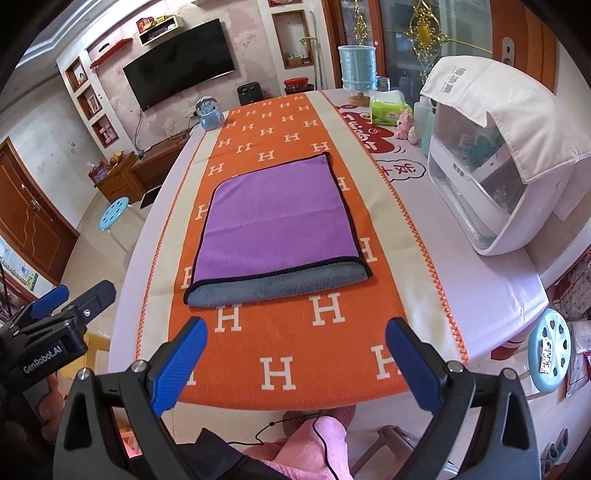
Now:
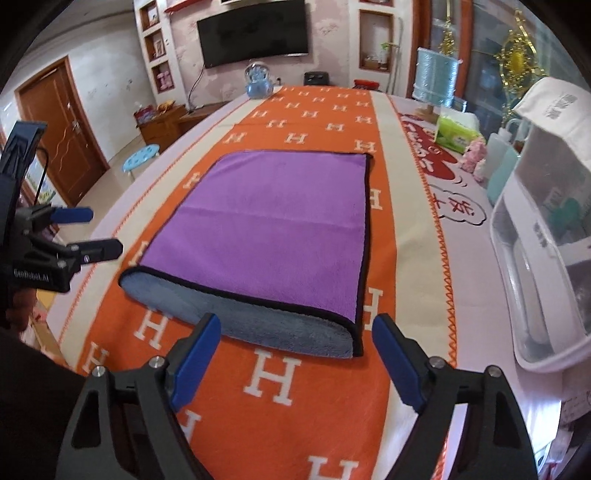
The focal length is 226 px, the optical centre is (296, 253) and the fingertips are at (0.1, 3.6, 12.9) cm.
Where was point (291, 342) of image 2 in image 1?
[329, 282]
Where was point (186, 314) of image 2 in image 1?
[253, 296]
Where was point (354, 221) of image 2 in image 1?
[335, 202]
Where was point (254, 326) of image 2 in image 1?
[304, 283]
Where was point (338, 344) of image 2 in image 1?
[356, 273]
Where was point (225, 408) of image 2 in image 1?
[306, 342]
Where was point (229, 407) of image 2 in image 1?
[309, 339]
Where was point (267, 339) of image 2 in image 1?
[314, 287]
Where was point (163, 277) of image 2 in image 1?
[222, 281]
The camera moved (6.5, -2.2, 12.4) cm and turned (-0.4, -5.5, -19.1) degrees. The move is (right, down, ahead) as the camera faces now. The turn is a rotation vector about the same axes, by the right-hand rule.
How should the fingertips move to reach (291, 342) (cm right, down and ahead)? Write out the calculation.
Match in image 1: (329, 282)
Lens distortion: small
Without the rotation = (329, 282) rotated by (0.4, 5.5, 19.1) degrees = (340, 294)
Disparity in x = 340 - 291 = 49 px
Pixels from centre = 340 - 296 = 44 px
Depth = (focal length * move right - pixels from centre * move ahead) / disparity = (226 * 6.5 - 44 * 12.4) / 49 = (1469 - 545.6) / 49 = 923.4 / 49 = 18.8 cm
Right of the camera ~ -0.5 cm
Down from the camera ~ 7.9 cm
From the fingertips = (right, down, depth) - fingertips = (-0.5, 7.9, 18.8) - (0.1, 3.6, 12.9) = (-0.6, 4.3, 5.9) cm
Between the fingers? no
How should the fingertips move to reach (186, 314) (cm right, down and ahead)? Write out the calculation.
Match in image 1: (253, 296)
Lens distortion: too large to triangulate
Depth ~ 21.2 cm
Right of the camera ~ -11.6 cm
Down from the camera ~ 6.4 cm
From the fingertips = (right, down, depth) - fingertips = (-11.6, 6.4, 21.2) - (0.1, 3.6, 12.9) = (-11.7, 2.8, 8.3) cm
Between the fingers? no
